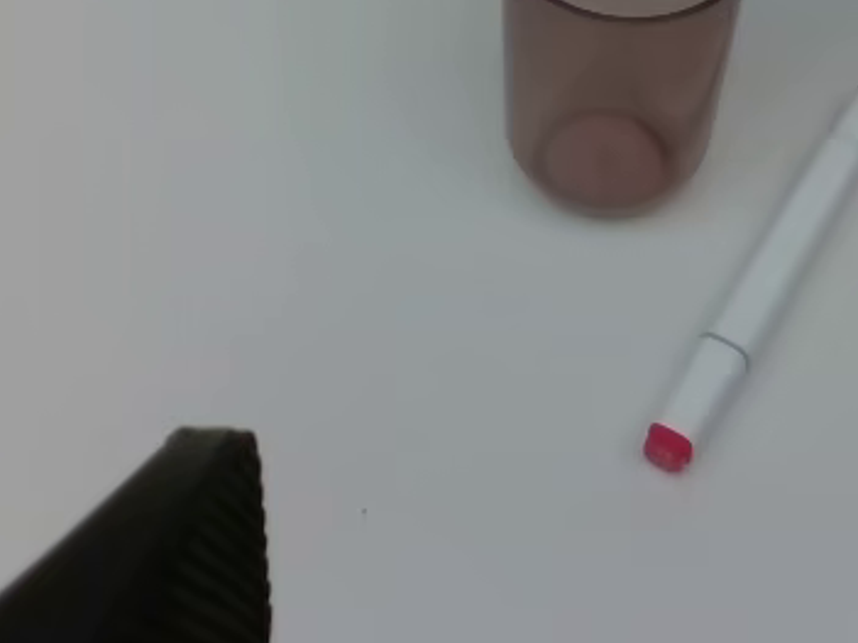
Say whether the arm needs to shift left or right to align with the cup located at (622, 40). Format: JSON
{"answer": "right"}

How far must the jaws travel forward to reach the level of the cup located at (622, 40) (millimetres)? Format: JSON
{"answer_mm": 273}

